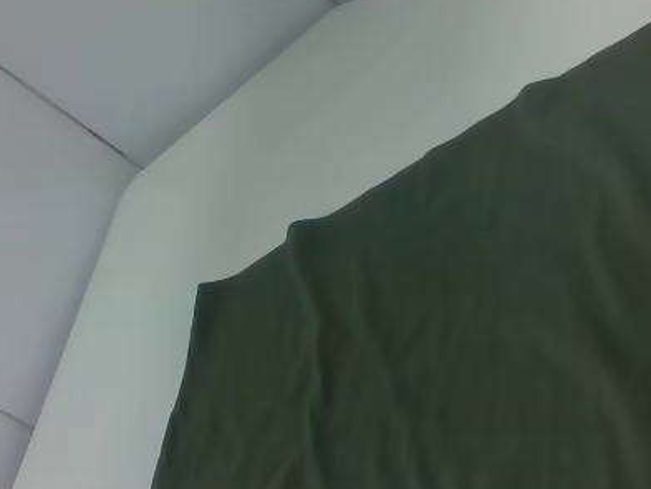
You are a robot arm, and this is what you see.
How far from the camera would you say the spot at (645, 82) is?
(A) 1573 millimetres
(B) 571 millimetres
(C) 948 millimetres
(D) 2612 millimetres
(B) 571 millimetres
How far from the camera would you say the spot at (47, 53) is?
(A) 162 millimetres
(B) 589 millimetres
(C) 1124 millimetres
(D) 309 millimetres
(C) 1124 millimetres
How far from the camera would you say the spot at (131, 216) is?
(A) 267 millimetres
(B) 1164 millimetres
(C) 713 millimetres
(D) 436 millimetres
(B) 1164 millimetres
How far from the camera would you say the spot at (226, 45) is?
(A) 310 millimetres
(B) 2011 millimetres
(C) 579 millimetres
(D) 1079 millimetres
(D) 1079 millimetres
